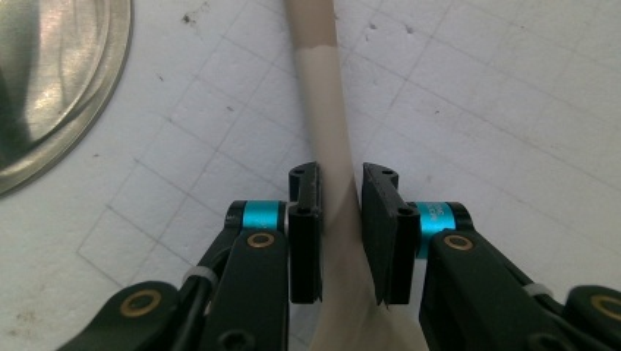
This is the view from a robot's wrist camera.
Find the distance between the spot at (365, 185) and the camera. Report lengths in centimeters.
9.2 cm
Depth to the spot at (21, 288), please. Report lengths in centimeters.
11.5 cm
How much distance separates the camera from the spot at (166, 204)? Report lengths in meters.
0.117 m
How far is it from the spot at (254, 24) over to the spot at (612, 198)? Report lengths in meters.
0.143 m
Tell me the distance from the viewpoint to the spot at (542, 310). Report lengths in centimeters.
4.9 cm
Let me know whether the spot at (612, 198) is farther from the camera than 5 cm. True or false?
true
